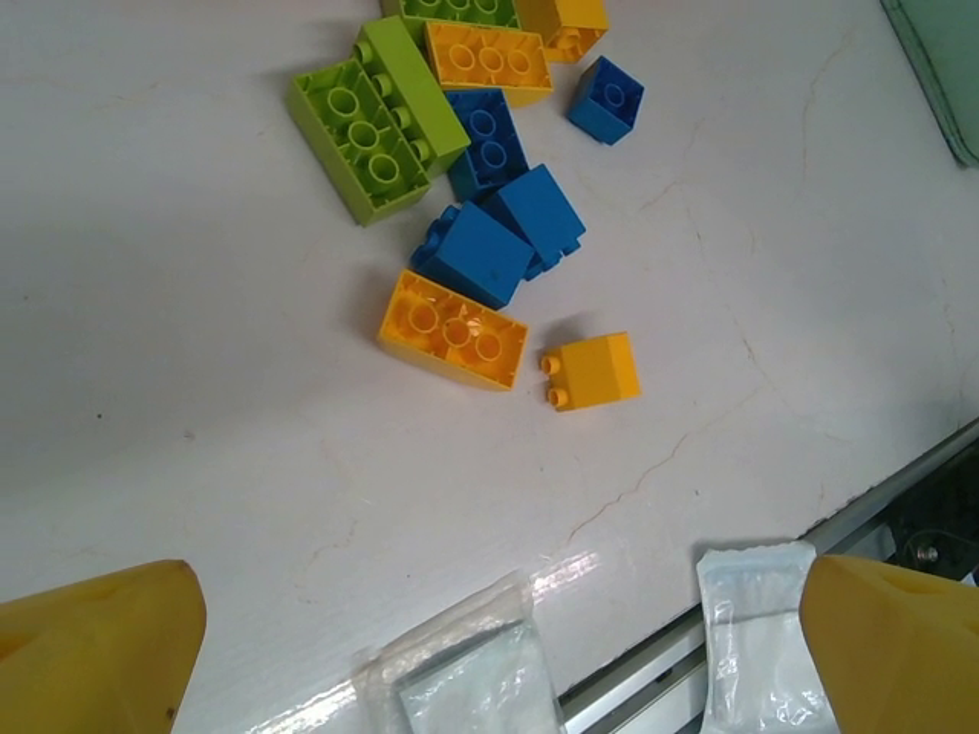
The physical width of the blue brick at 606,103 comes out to 36 mm.
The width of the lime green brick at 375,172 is 36 mm.
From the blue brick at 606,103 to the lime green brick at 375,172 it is 138 mm.
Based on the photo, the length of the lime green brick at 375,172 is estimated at 65 mm.
